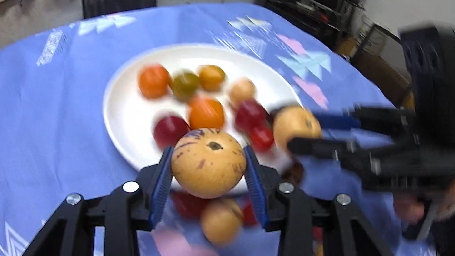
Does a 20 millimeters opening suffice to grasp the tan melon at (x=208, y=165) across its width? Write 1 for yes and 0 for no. 0
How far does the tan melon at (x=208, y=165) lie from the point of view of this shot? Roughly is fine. about 92 millimeters
